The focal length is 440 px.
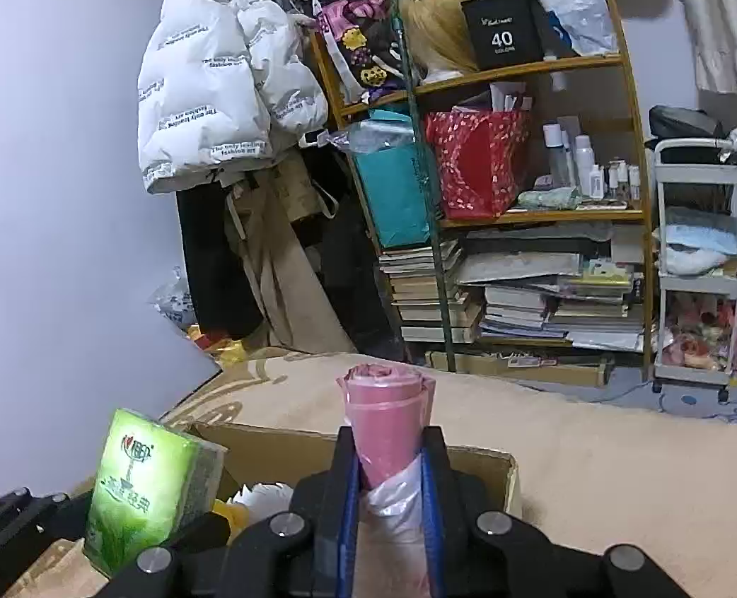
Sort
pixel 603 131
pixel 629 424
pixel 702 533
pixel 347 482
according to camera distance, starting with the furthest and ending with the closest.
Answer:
pixel 603 131 → pixel 629 424 → pixel 702 533 → pixel 347 482

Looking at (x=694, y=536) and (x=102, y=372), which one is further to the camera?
(x=102, y=372)

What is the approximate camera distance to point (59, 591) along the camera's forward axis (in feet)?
0.971

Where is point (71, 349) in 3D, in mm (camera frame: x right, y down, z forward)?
(-872, 131, 1057)

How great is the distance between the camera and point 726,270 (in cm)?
67.5

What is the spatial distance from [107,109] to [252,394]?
3.612 feet

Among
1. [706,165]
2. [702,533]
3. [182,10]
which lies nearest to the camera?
[702,533]

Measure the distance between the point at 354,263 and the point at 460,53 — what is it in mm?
662

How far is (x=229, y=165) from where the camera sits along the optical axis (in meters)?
0.930

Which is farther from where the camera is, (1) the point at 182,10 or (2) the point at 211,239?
(2) the point at 211,239

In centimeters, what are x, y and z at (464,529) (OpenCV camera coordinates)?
(1.8, 4.5, 7.5)

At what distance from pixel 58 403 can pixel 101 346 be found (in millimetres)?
223

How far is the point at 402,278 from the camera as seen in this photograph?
112.7cm

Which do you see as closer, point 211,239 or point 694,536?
point 694,536

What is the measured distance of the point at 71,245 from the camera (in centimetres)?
105.3

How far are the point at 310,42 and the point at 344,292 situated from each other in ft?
2.339

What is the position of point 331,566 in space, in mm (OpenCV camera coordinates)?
(-7, 48, 68)

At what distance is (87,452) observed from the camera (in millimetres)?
1077

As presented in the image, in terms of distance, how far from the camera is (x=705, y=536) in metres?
0.206

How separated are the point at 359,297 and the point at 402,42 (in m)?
0.729

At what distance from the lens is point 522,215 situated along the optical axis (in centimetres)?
91.8

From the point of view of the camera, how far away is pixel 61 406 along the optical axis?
40.42 inches

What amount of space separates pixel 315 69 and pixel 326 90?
0.217 ft
